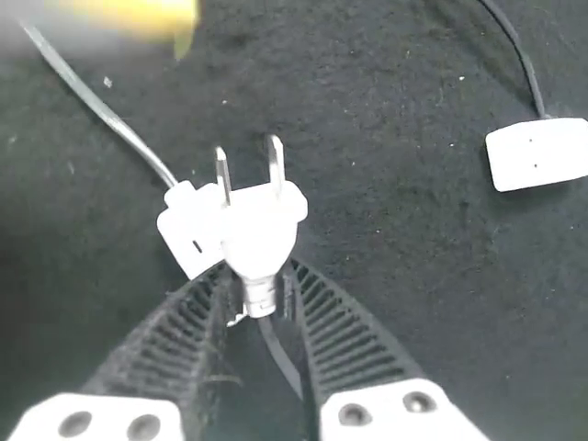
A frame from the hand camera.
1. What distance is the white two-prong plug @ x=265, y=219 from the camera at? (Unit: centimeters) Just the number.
11.3
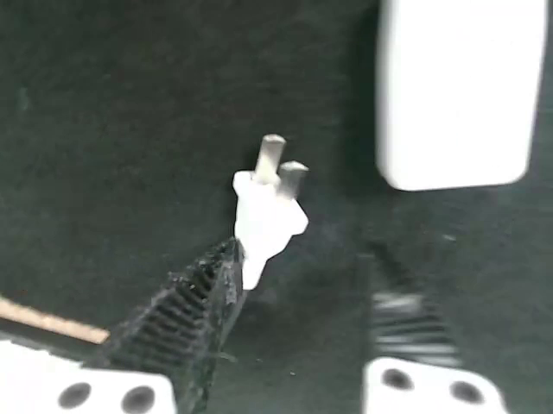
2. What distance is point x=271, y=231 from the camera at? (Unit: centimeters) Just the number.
11.0
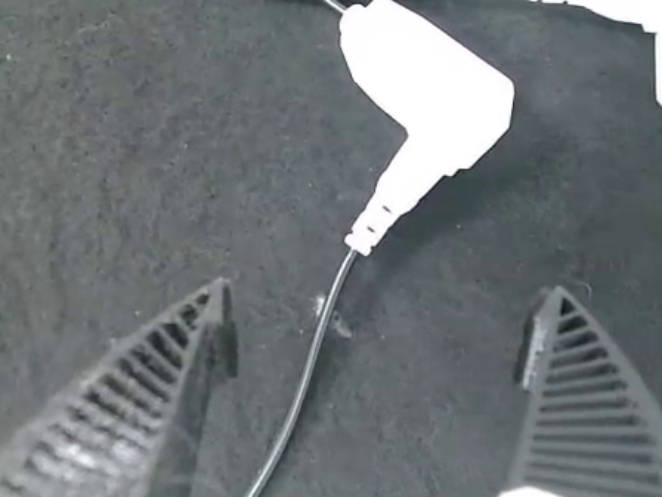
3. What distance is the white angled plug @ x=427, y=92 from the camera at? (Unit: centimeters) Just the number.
18.8
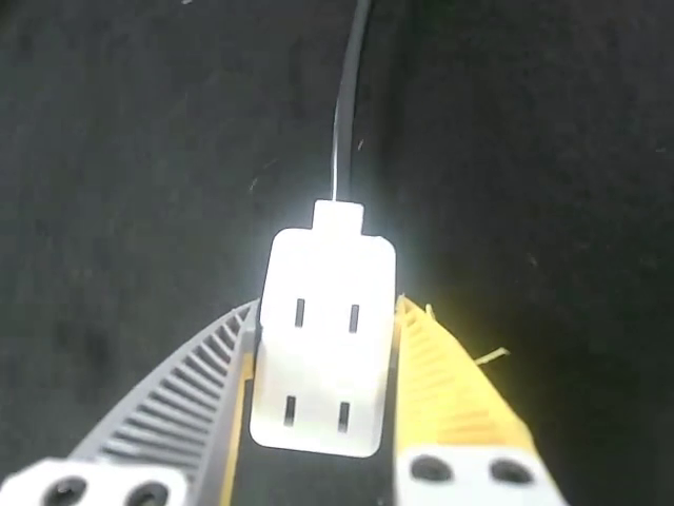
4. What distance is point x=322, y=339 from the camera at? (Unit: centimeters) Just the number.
11.4
